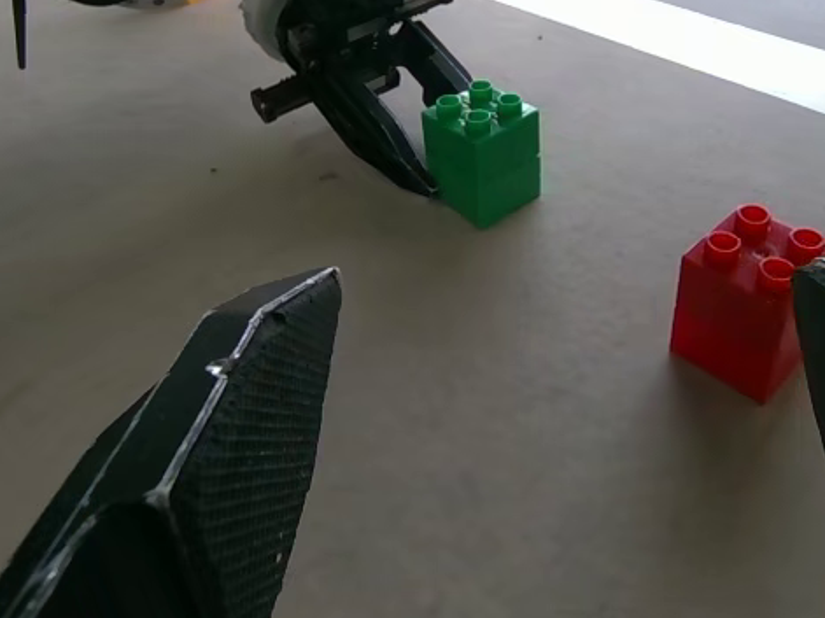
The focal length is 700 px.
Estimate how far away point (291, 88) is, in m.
0.293
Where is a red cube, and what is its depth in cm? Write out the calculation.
Location: (733, 324)
Edges: (712, 374), (781, 222)
Apparent size = √((781 - 712)² + (374 - 222)²) = 167 px
Actual size ≈ 4.6 cm
Distance from the camera = focal length × actual size / apparent size = 700 × 4.6 / 167 = 19.3 cm
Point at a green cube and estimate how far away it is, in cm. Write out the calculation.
Location: (479, 132)
Edges: (462, 95), (515, 209)
Apparent size = √((515 - 462)² + (209 - 95)²) = 126 px
Actual size ≈ 4.5 cm
Distance from the camera = focal length × actual size / apparent size = 700 × 4.5 / 126 = 25.0 cm
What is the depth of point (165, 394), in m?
0.067
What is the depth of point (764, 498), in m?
0.162
